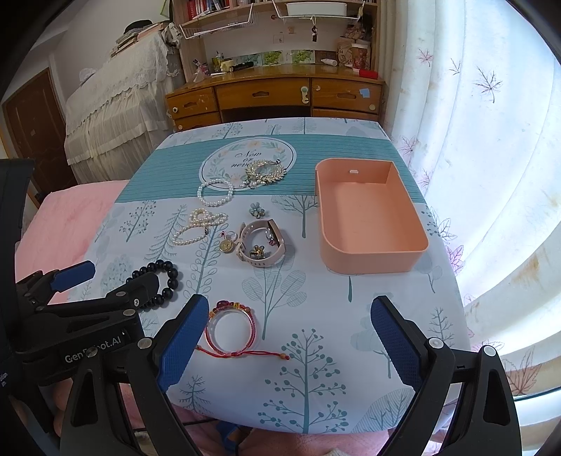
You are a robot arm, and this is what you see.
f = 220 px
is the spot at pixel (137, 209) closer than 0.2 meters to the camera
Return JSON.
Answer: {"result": false}
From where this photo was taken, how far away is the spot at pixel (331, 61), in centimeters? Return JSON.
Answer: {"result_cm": 97.6}
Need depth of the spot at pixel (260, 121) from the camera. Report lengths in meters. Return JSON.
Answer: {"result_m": 0.550}
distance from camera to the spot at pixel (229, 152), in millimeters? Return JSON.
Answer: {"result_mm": 447}
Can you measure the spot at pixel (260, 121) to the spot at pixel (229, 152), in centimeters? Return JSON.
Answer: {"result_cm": 18.4}
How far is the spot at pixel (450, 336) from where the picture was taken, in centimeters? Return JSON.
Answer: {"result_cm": 18.6}
